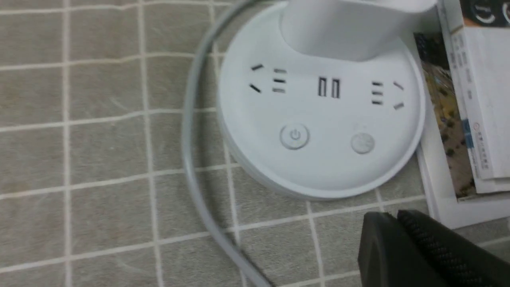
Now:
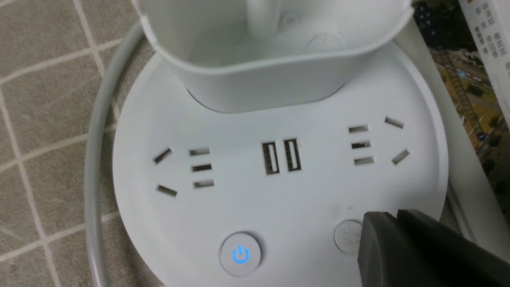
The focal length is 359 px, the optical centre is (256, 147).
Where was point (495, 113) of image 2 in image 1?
[453, 108]
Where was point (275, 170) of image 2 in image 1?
[322, 95]
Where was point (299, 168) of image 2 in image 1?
[337, 97]
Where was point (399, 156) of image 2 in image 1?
[397, 105]
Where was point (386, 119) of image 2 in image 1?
[394, 83]
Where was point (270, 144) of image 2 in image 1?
[322, 79]
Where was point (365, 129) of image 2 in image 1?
[382, 85]
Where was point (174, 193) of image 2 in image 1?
[259, 91]
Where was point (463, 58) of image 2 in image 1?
[439, 71]
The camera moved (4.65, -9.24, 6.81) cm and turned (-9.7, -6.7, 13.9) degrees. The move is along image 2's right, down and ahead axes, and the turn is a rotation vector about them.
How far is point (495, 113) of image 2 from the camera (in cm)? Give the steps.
Same point in image 1: (453, 108)
Lens distortion: small
Corrected for the turn = (453, 108) rotated by (9.7, 6.7, -13.9) degrees = (497, -19)
Parallax in y = -19 - 113 = -132 px
Pixels from centre = -19 - 147 = -166 px
Depth = (focal length * move down - pixels from centre * move ahead) / parallax = (359 * (-9.24) - (-166) * 6.81) / (-132) = (-3317.16 - (-1130.46)) / (-132) = -2186.7 / (-132) = 16.6 cm
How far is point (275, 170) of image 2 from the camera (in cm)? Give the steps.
Same point in image 1: (322, 95)
Lens distortion: small
Corrected for the turn = (322, 95) rotated by (9.7, 6.7, -13.9) degrees = (347, 8)
Parallax in y = 8 - 170 = -162 px
Pixels from centre = 8 - 147 = -139 px
Depth = (focal length * move down - pixels from centre * move ahead) / parallax = (359 * (-9.24) - (-139) * 6.81) / (-162) = (-3317.16 - (-946.59)) / (-162) = -2370.57 / (-162) = 14.6 cm
